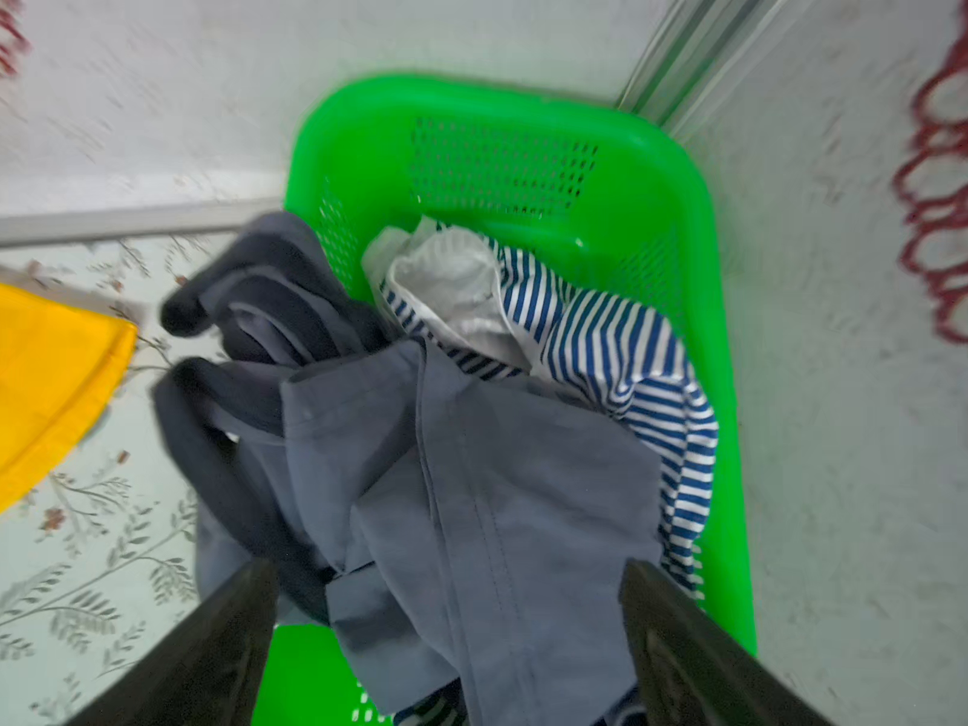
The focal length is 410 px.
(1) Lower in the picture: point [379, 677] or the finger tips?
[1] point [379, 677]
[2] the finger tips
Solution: 1
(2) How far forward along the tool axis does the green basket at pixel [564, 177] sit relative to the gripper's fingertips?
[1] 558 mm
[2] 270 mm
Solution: 2
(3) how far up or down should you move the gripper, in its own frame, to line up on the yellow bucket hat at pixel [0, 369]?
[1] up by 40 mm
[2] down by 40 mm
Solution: 2
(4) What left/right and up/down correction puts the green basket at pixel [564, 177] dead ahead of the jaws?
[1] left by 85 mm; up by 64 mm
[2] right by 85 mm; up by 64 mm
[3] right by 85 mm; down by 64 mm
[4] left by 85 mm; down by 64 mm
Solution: 2
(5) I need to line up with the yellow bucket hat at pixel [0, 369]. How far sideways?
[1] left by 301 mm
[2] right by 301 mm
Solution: 1
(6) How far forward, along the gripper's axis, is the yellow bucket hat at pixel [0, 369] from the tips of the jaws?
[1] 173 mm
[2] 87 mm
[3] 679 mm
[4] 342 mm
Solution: 1
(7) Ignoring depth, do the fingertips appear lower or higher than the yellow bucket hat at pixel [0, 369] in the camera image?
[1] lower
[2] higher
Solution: 1
